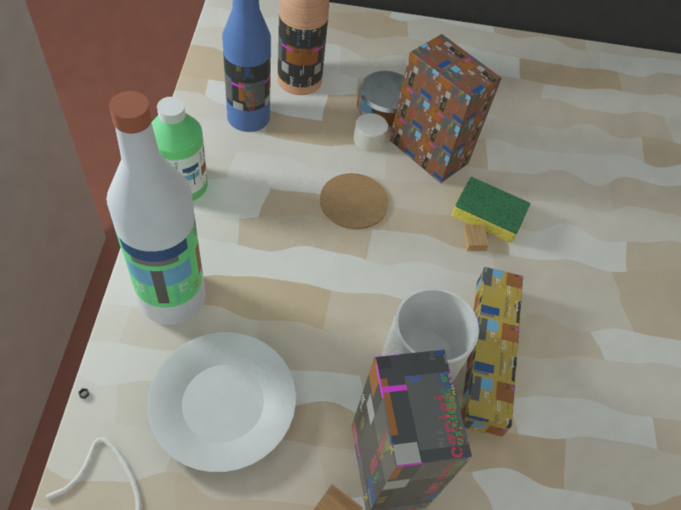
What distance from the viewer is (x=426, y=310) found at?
0.740 m

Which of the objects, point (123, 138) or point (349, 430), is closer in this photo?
point (123, 138)

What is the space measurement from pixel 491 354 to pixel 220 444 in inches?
11.98

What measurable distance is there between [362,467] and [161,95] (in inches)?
66.45

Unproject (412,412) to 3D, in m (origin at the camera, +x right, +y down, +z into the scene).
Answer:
(0.058, 0.127, 0.537)

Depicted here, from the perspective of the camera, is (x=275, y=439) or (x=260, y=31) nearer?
(x=275, y=439)

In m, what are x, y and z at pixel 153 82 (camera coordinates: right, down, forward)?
(-0.590, -0.544, 2.106)

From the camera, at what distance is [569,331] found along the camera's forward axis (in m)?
0.798

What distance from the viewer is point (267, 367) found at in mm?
722

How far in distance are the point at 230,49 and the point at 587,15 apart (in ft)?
2.015

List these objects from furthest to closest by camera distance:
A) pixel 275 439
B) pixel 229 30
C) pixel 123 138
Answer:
pixel 229 30
pixel 275 439
pixel 123 138

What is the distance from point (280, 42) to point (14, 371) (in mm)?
879

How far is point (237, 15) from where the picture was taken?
0.784 meters

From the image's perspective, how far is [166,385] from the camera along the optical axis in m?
0.699

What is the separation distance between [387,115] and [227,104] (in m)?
0.220

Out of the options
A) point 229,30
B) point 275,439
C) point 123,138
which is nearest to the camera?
point 123,138

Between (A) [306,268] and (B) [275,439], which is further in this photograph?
(A) [306,268]

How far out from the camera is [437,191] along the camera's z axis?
2.943 feet

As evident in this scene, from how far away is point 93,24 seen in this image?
222.9 cm

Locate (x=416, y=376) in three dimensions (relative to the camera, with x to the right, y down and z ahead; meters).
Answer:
(0.063, 0.102, 0.555)

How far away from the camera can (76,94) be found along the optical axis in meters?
2.046

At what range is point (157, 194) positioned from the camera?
58.2 centimetres

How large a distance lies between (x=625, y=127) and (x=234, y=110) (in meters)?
0.579
